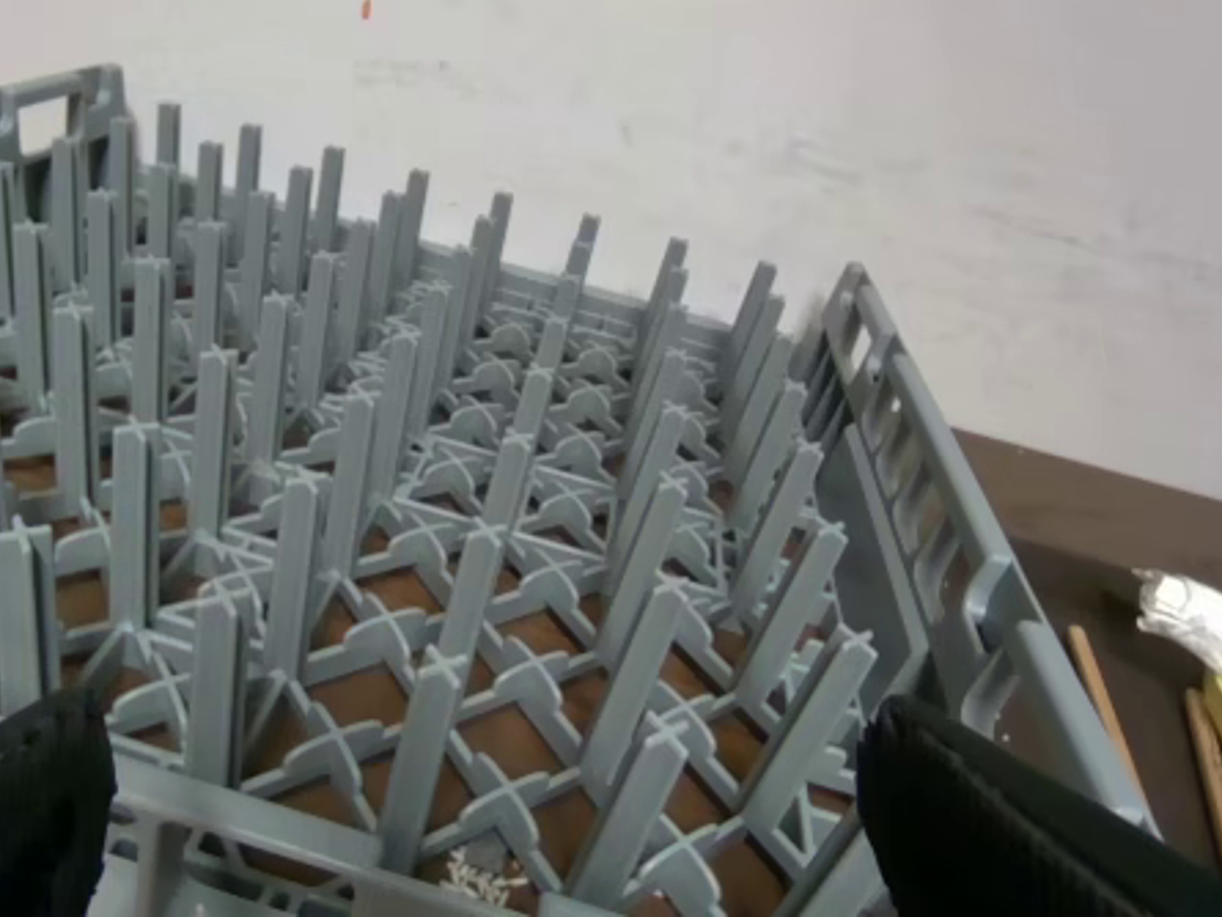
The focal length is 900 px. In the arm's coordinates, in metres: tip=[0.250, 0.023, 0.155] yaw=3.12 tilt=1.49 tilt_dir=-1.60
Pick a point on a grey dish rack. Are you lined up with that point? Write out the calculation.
Grey dish rack: at (204, 410)
Spot straight below the gripper: below the image
Offset right in the image ≈ -0.081 m
Offset up in the image ≈ 0.205 m
Image right, in the arm's axes = (cos(yaw), sin(yaw)) = (cos(3.12), sin(3.12)) = (-1.000, 0.022)
Image up, in the arm's axes = (-sin(yaw), cos(yaw)) = (-0.022, -1.000)
Move = offset right * image right + offset up * image up = -0.081 * (-1.000, 0.022) + 0.205 * (-0.022, -1.000) = (0.076, -0.207) m
Target = tip + move = (0.250, 0.023) + (0.076, -0.207) = (0.326, -0.184) m
Length of the move = sqrt(0.076^2 + (-0.207)^2) = 0.221 m
Lined up (within 0.02 m)? 0.221 >= 0.02, so no
